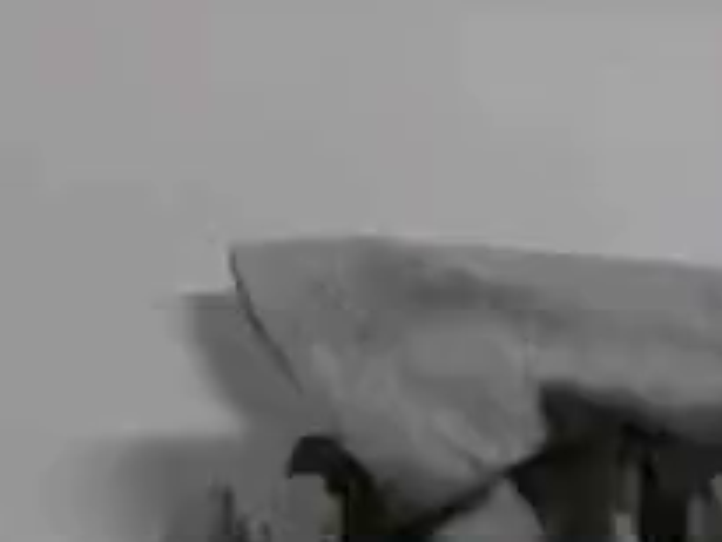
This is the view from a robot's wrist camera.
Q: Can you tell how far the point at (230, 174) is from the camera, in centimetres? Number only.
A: 30.5
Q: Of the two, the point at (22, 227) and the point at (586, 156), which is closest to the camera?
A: point at (22, 227)
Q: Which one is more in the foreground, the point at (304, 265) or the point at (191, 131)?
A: point at (304, 265)
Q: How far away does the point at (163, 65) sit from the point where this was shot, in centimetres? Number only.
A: 34.0
